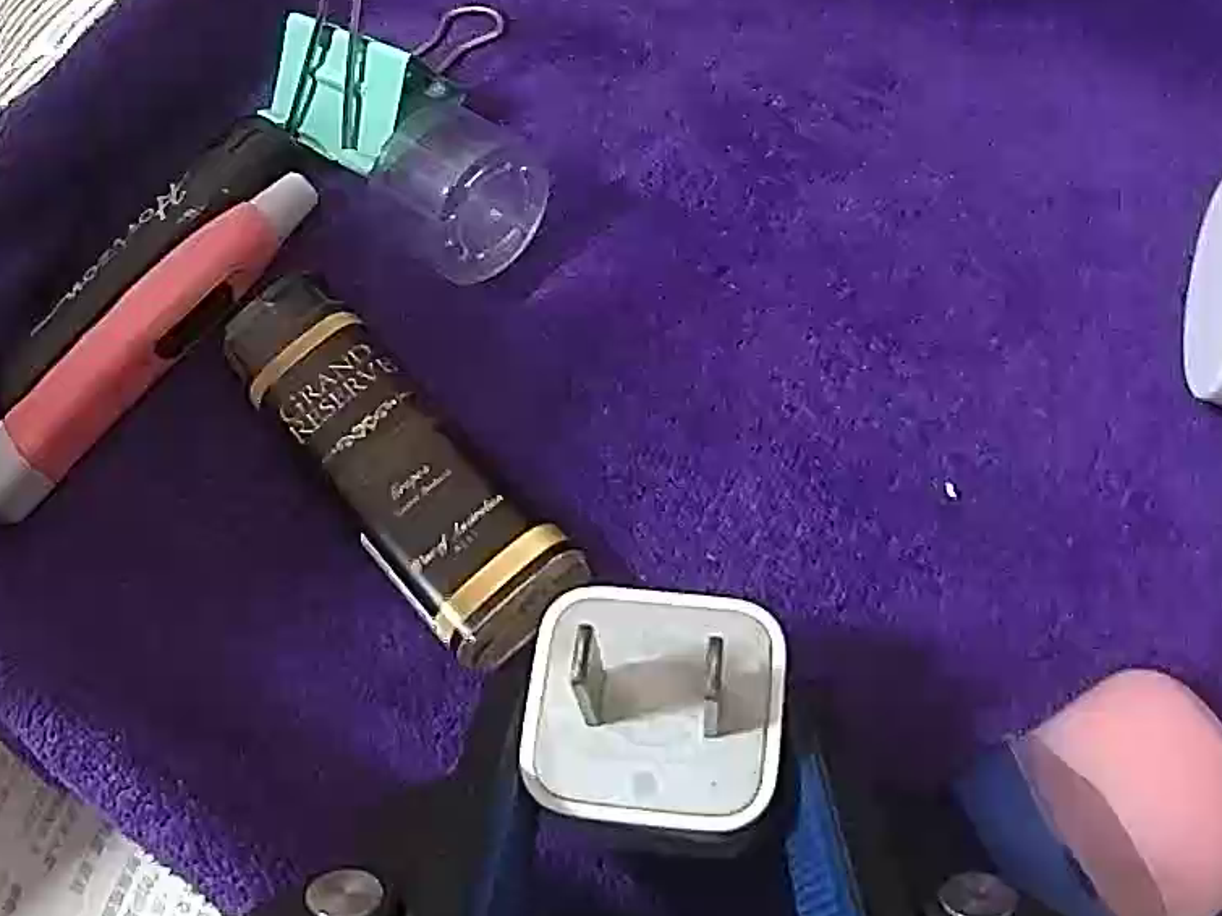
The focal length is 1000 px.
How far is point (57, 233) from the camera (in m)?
0.183
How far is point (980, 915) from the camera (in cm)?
7.5
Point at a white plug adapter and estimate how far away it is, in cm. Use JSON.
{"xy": [653, 717], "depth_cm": 10.6}
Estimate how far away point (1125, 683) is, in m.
0.110
